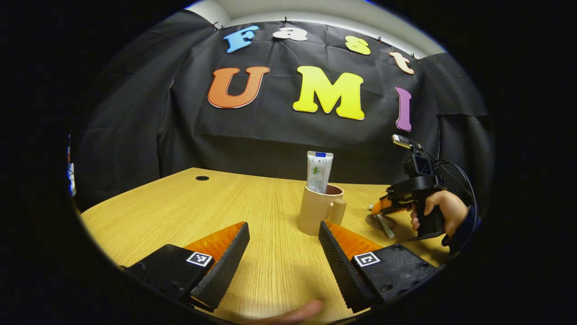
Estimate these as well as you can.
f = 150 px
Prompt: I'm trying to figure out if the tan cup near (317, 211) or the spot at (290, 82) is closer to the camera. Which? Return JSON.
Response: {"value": "tan cup near (317, 211)"}

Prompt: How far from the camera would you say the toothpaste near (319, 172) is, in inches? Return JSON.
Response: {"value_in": 9.4}

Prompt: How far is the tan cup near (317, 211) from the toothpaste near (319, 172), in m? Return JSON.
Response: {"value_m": 0.077}

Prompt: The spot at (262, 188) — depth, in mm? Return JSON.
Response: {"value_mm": 467}

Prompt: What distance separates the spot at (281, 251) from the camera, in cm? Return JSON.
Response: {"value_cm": 18.8}

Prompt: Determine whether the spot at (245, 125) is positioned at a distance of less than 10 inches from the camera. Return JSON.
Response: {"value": false}

